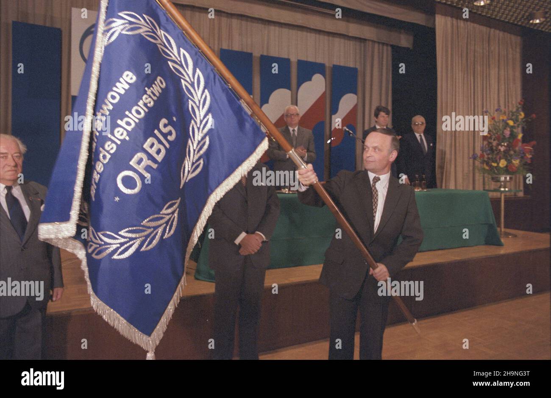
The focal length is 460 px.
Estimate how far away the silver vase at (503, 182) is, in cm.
544.1
